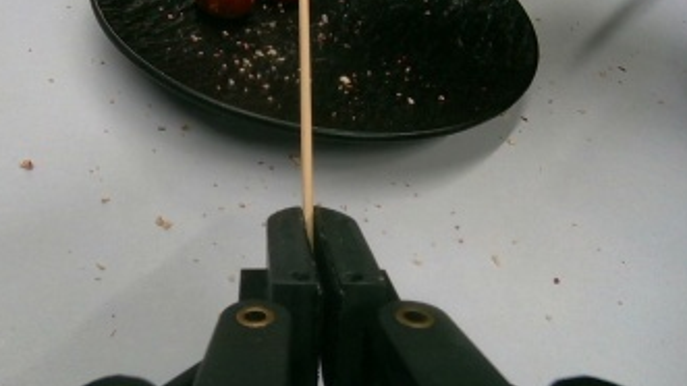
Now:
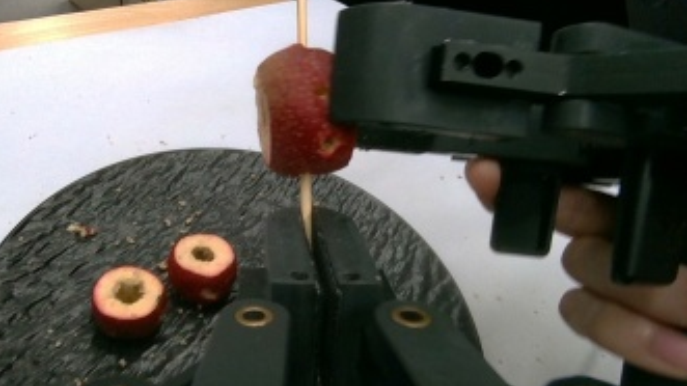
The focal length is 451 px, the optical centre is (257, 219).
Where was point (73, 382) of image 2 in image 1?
[190, 37]
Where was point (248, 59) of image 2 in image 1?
out of view
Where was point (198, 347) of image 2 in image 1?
[285, 27]
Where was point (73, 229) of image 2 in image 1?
out of view
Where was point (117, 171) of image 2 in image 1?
out of view
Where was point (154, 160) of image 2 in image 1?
out of view
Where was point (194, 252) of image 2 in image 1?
out of view
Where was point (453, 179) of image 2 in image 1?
out of view
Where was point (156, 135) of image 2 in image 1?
out of view
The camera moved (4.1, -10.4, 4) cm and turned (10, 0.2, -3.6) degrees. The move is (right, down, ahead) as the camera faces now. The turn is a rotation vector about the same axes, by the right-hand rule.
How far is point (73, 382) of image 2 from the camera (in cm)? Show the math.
Match in image 1: (190, 37)
Lens distortion: small
Without the rotation = (190, 37) rotated by (-10, -0.2, 3.6) degrees = (201, 120)
Disparity in y = 120 - 382 = -262 px
Pixels from centre = 120 - 219 = -99 px
Depth = (focal length × move down - pixels from centre × move ahead) / disparity = (451 × (-10.4) - (-99) × 4) / (-262) = (-4690.4 - (-396)) / (-262) = -4294.4 / (-262) = 16.4 cm
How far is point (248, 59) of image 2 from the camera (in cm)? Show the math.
Match in image 1: out of view, so can't triangulate
Estimated depth ≈ 40.4 cm
